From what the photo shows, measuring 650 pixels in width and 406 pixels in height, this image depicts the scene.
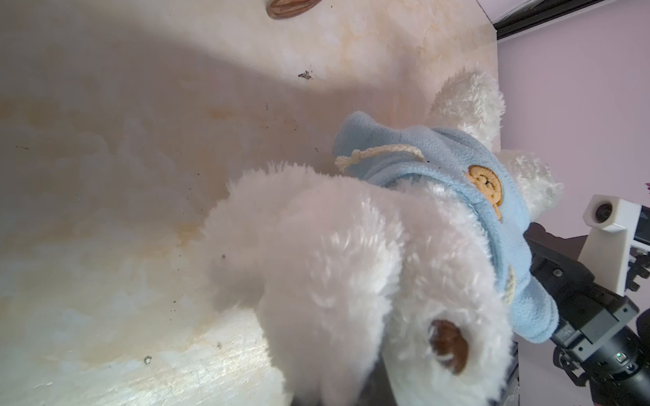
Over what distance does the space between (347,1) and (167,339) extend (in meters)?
0.30

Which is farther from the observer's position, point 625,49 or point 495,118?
point 625,49

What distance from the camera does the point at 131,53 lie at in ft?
0.47

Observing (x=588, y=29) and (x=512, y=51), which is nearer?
(x=588, y=29)

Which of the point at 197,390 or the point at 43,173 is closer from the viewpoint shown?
the point at 43,173

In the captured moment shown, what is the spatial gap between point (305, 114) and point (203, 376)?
7.23 inches

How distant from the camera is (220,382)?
18.2cm

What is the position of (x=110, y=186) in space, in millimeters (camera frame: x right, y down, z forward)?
(-109, -8, 142)

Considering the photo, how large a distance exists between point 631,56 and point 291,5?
2.325 ft

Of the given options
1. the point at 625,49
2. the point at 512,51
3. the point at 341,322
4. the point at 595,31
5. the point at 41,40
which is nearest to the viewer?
the point at 341,322

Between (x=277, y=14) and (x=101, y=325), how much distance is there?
21.4cm

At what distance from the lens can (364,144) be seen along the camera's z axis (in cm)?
18.3

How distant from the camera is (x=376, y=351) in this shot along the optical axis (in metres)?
0.07

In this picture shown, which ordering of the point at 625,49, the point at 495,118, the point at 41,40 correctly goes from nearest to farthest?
the point at 41,40 < the point at 495,118 < the point at 625,49

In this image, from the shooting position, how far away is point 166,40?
155 millimetres

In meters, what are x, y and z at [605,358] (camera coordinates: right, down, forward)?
(0.253, 0.130, 0.238)

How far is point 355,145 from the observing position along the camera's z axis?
0.19 metres

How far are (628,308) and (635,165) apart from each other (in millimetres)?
477

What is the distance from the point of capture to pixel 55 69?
12.7 cm

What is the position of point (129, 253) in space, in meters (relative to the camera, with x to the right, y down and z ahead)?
(-0.102, 0.024, 0.148)

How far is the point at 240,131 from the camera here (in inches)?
7.32

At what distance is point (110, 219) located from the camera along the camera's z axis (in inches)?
5.60

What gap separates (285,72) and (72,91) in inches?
5.03
